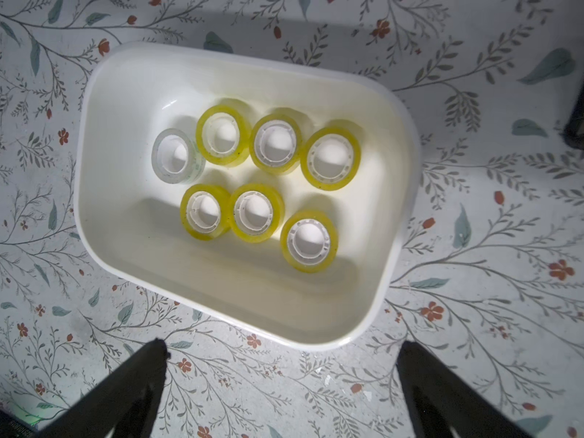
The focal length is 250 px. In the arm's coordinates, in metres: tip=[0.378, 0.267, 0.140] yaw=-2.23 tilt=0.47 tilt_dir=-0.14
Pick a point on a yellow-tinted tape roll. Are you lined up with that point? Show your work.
Yellow-tinted tape roll: pixel (204, 210)
Spot straight below the gripper: (320, 273)
Error right in the image ≈ -0.116 m
Error up in the image ≈ 0.045 m
Image right, in the arm's axes = (cos(yaw), sin(yaw)) = (cos(-2.23), sin(-2.23)) = (-0.612, -0.790)
Image up, in the arm's axes = (-sin(yaw), cos(yaw)) = (0.790, -0.612)
Move = error right · image right + error up · image up = -0.116 · (-0.612, -0.790) + 0.045 · (0.790, -0.612) = (0.107, 0.064) m
New position = tip + move = (0.378, 0.267) + (0.107, 0.064) = (0.485, 0.331) m
Length of the move = √(0.107² + 0.064²) = 0.125 m
Lined up (within 0.02 m)? 0.125 ≥ 0.02, so no
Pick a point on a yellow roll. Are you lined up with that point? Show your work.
Yellow roll: pixel (223, 130)
Spot straight below the gripper: (320, 273)
Error right in the image ≈ -0.094 m
Error up in the image ≈ 0.116 m
Image right, in the arm's axes = (cos(yaw), sin(yaw)) = (cos(-2.23), sin(-2.23)) = (-0.612, -0.790)
Image up, in the arm's axes = (-sin(yaw), cos(yaw)) = (0.790, -0.612)
Move = error right · image right + error up · image up = -0.094 · (-0.612, -0.790) + 0.116 · (0.790, -0.612) = (0.149, 0.003) m
New position = tip + move = (0.378, 0.267) + (0.149, 0.003) = (0.527, 0.270) m
Length of the move = √(0.149² + 0.003²) = 0.149 m
Lined up (within 0.02 m)? 0.149 ≥ 0.02, so no
